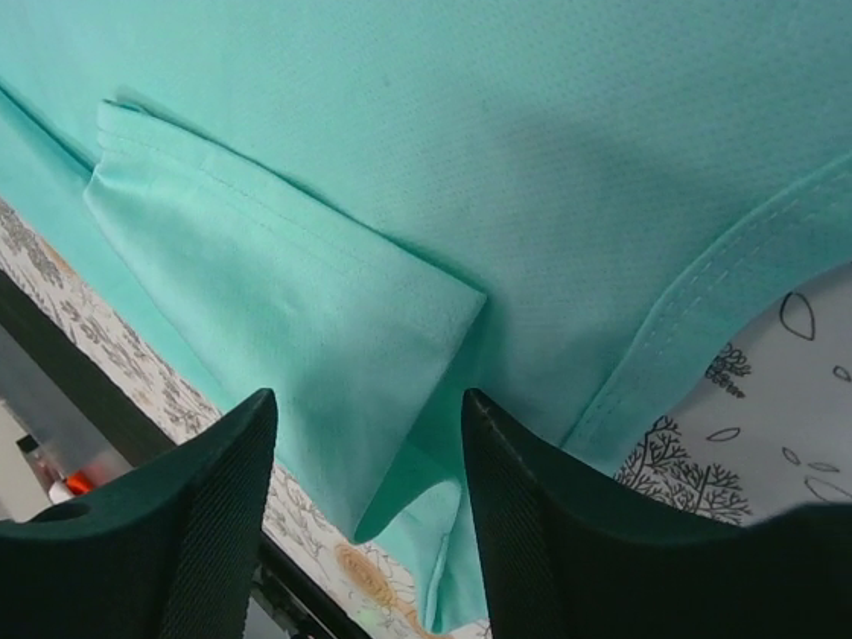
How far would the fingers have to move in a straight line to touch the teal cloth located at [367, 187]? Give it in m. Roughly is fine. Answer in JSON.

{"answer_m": 0.05}

